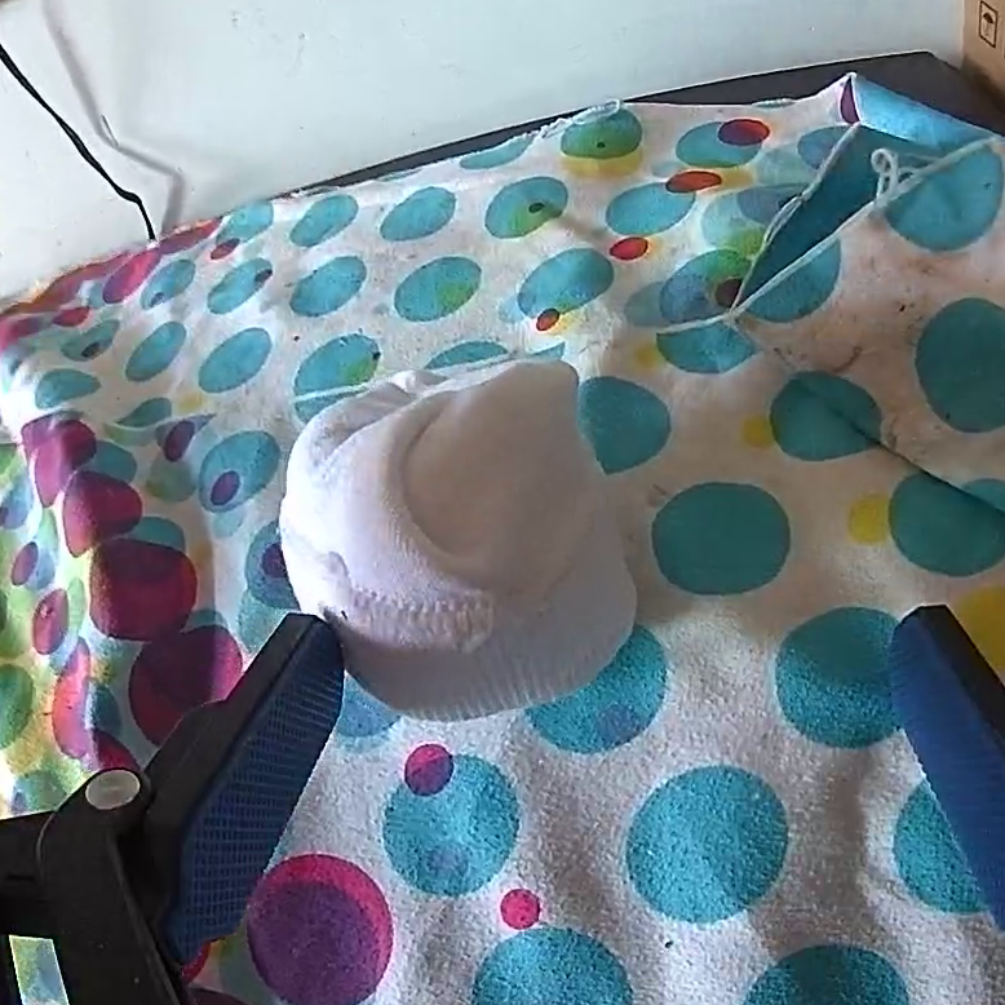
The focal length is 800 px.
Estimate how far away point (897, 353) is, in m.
0.136
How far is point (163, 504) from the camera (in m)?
0.175
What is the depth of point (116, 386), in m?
0.213
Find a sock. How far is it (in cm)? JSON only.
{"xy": [464, 534], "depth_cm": 10.5}
